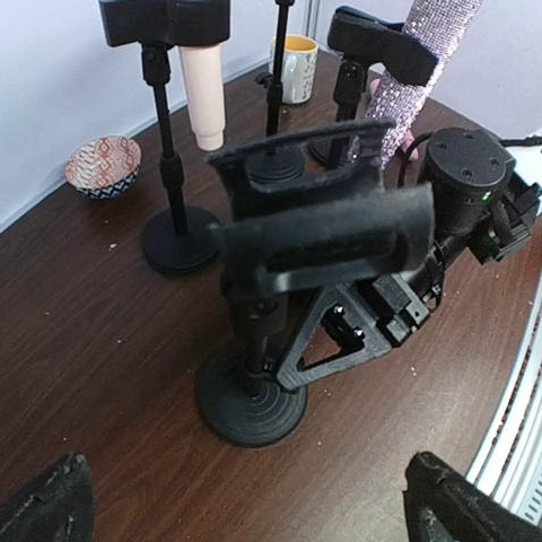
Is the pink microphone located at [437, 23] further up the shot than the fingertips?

Yes.

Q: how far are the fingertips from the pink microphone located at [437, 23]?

Distance is 10.5 in.

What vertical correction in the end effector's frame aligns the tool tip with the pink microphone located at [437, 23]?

It's 6.4 in up in the gripper's frame.

